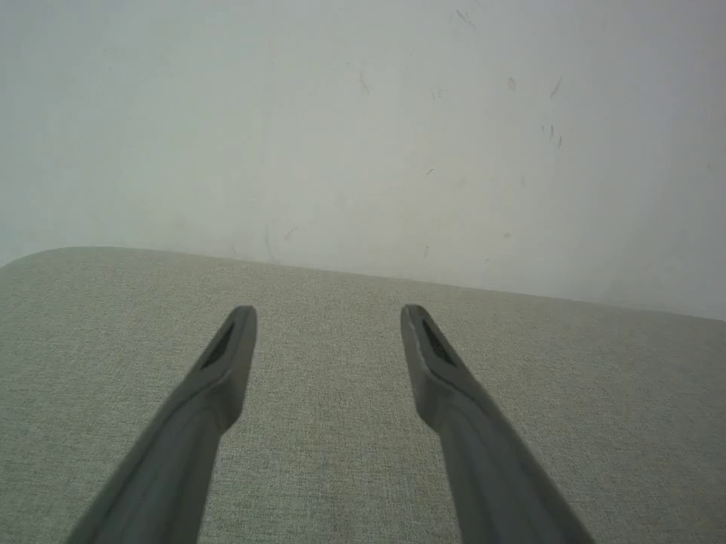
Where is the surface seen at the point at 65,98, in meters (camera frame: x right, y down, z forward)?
(-0.414, -0.242, 0.474)

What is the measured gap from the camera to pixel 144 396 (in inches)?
9.43

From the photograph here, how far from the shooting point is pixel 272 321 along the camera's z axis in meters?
0.336

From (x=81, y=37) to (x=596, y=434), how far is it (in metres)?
0.701

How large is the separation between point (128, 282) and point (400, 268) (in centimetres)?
39.6

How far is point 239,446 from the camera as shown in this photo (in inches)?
8.77

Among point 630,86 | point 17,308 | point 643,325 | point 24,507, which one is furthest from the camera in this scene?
point 630,86

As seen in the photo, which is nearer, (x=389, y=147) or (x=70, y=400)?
(x=70, y=400)

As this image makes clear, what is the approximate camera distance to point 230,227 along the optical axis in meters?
0.575

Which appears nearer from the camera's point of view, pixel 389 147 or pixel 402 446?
pixel 402 446

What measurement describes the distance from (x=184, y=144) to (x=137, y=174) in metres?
0.090

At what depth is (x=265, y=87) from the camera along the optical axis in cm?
48.3

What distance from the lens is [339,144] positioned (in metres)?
0.523

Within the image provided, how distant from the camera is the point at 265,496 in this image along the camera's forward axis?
20.2cm

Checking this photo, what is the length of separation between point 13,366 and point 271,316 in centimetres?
19.2

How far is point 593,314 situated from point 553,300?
43 mm

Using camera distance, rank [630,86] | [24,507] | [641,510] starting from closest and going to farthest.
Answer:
[24,507] → [641,510] → [630,86]

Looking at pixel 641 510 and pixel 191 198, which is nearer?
pixel 641 510

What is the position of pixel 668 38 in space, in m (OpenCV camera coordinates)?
(0.405, -0.310, 0.481)

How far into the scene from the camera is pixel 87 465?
0.192 m

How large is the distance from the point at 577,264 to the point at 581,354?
0.328 m

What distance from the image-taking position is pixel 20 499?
0.563 feet

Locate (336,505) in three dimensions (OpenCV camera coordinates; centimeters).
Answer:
(-1.4, 12.8, 20.4)
